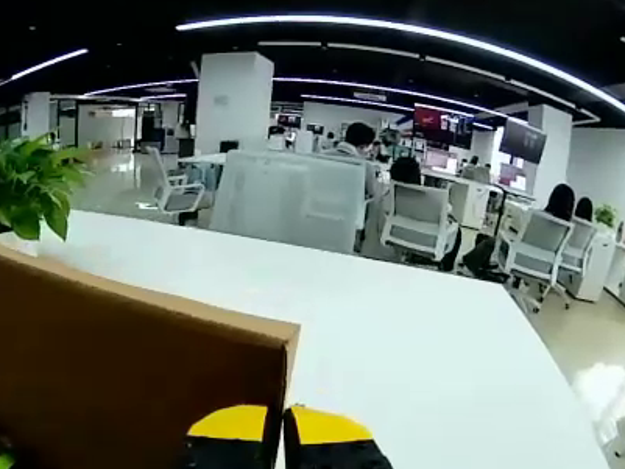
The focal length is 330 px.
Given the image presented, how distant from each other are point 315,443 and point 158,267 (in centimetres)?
69.7

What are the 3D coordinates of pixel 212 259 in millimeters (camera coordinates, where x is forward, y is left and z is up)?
(769, 241, -60)

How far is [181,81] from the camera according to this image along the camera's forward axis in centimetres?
465.5

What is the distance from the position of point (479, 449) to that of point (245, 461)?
39.6cm

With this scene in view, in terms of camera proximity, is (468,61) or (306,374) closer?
(306,374)

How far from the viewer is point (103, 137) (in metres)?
4.69

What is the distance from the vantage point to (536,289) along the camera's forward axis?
304.4 centimetres

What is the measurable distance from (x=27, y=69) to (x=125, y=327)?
6.07 metres

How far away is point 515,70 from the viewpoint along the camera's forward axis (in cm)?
380.2

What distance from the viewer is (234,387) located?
0.397 ft

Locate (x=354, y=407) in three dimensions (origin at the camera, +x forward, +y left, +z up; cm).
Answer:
(37.6, -6.0, -21.8)

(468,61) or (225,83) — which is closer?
(468,61)

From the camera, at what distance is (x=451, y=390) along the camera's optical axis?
419mm

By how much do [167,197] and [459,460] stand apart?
2.77 meters

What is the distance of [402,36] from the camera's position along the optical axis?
146.66 inches

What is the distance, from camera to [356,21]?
3.09 meters

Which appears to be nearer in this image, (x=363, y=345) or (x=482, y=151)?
(x=363, y=345)
